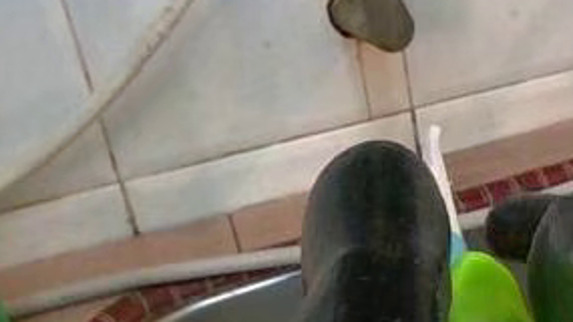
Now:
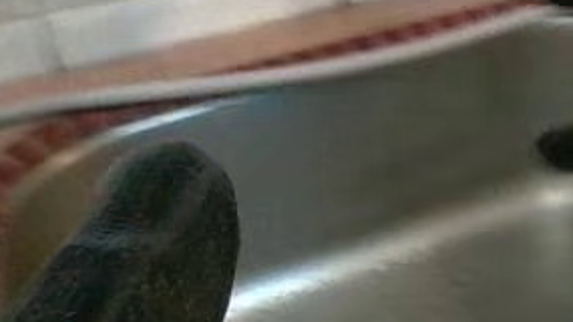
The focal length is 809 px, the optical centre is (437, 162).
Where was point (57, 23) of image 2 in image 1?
[136, 189]
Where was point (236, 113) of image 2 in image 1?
hidden
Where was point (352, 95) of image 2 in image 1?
hidden
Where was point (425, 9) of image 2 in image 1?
[502, 165]
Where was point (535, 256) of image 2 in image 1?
out of view
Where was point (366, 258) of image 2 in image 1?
out of view
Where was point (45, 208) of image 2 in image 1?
out of view
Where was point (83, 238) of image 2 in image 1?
on the gripper
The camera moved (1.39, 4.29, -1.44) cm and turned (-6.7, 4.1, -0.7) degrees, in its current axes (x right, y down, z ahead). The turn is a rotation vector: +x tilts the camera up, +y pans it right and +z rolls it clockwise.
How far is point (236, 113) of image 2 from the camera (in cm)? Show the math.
In image 1: hidden, so can't triangulate
Estimated depth ~ 47.0 cm
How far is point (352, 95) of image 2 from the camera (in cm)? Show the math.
In image 1: hidden, so can't triangulate
Estimated depth ~ 49.7 cm
